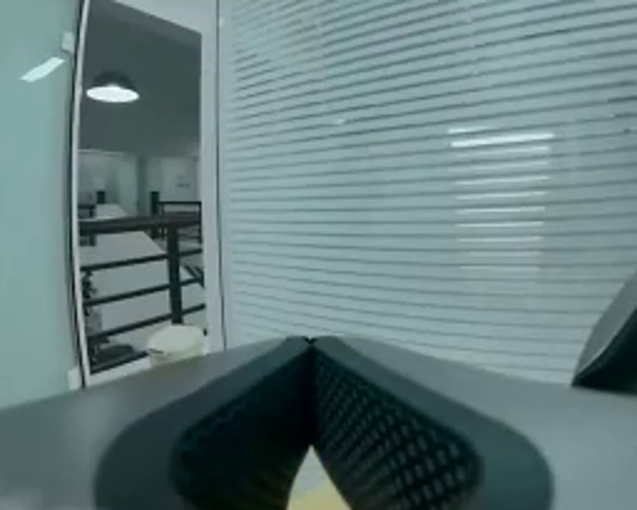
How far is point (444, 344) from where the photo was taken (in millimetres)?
664

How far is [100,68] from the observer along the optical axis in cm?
160.8

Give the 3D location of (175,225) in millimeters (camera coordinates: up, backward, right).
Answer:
(151, -2155, -846)

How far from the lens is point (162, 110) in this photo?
1992 mm

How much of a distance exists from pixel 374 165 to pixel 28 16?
1476mm

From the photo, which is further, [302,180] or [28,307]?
[28,307]

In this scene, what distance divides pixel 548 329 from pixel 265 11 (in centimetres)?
83.5

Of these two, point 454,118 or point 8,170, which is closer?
point 454,118

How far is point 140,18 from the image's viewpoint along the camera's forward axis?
164.0 cm

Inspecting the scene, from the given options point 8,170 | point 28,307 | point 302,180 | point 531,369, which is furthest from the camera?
point 28,307

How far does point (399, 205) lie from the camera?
65.5 centimetres

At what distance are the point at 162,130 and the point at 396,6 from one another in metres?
1.81

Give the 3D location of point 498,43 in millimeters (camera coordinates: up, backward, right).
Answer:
(324, -512, 302)

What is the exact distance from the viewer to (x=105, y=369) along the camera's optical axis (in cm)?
190.6

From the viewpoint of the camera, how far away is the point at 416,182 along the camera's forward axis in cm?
63.3

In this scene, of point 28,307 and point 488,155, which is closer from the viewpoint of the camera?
point 488,155

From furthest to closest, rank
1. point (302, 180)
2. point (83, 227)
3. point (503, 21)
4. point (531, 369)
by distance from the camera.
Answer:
point (83, 227), point (302, 180), point (531, 369), point (503, 21)

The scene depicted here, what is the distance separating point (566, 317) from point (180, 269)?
2.08m

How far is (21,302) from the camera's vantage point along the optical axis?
1.25 metres

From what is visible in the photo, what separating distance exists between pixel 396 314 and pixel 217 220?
44.3 cm

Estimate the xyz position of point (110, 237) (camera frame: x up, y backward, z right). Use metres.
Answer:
(0.045, -1.789, -1.056)

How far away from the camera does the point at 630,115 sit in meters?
0.44

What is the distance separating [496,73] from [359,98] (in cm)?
24.8
